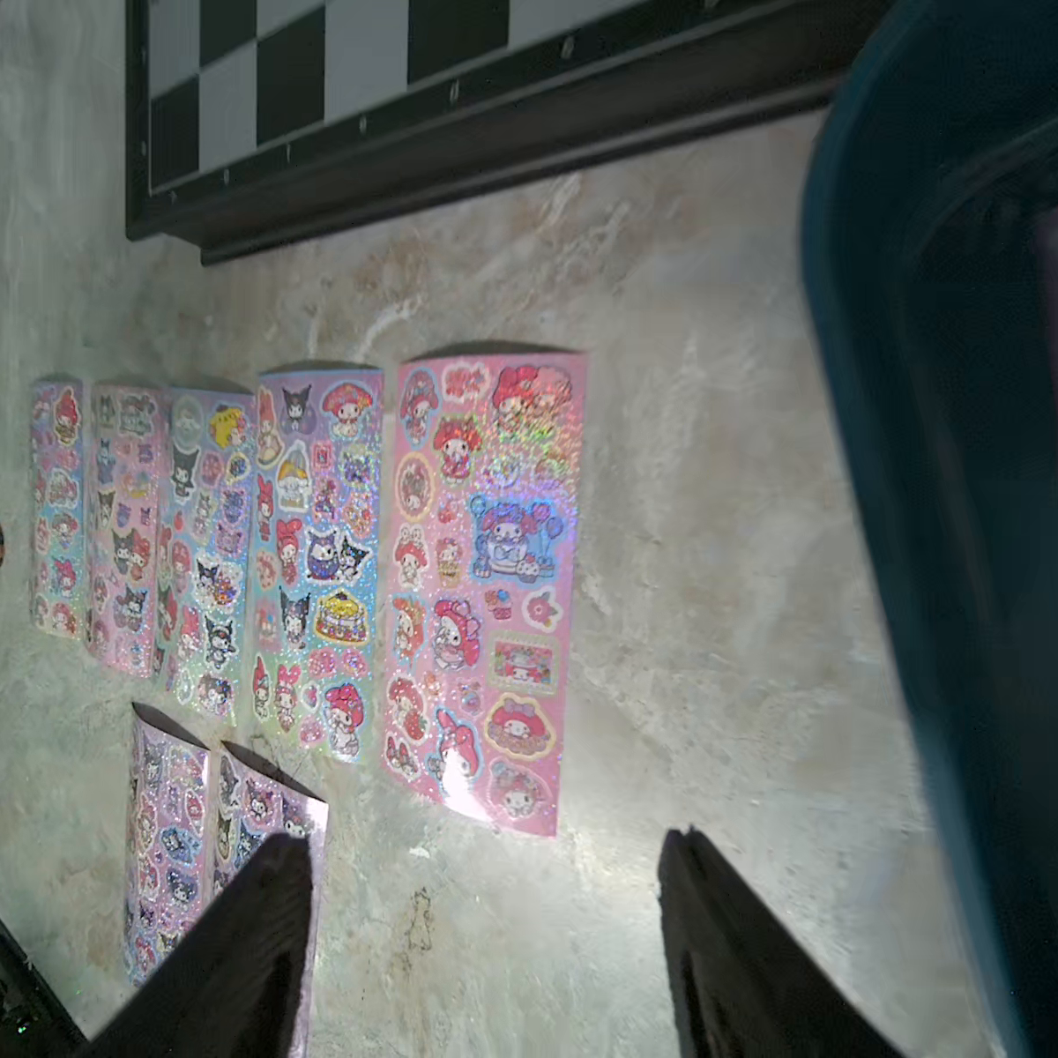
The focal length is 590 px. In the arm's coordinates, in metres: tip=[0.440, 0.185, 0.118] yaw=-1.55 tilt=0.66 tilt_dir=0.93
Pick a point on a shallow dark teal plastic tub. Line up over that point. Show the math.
Shallow dark teal plastic tub: pixel (1000, 108)
Where the gripper would land: (669, 658)
Error right in the picture ≈ 0.074 m
Error up in the picture ≈ 0.136 m
Picture right, in the arm's axes = (cos(yaw), sin(yaw)) = (cos(-1.55), sin(-1.55)) = (0.021, -1.000)
Picture up, in the arm's axes = (-sin(yaw), cos(yaw)) = (1.000, 0.021)
Move = error right * picture right + error up * picture up = 0.074 * (0.021, -1.000) + 0.136 * (1.000, 0.021) = (0.138, -0.071) m
Target = tip + move = (0.440, 0.185) + (0.138, -0.071) = (0.578, 0.114) m
Distance to move = sqrt(0.138^2 + (-0.071)^2) = 0.155 m
Lined up already (within 0.02 m)? 0.155 >= 0.02, so no
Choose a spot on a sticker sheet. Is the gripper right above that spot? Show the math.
Sticker sheet: pixel (483, 479)
Where the gripper would land: (669, 658)
Error right in the picture ≈ -0.073 m
Error up in the picture ≈ 0.057 m
Picture right, in the arm's axes = (cos(yaw), sin(yaw)) = (cos(-1.55), sin(-1.55)) = (0.021, -1.000)
Picture up, in the arm's axes = (-sin(yaw), cos(yaw)) = (1.000, 0.021)
Move = error right * picture right + error up * picture up = -0.073 * (0.021, -1.000) + 0.057 * (1.000, 0.021) = (0.055, 0.074) m
Target = tip + move = (0.440, 0.185) + (0.055, 0.074) = (0.495, 0.259) m
Distance to move = sqrt(0.055^2 + 0.074^2) = 0.092 m
Lined up (within 0.02 m)? 0.092 >= 0.02, so no
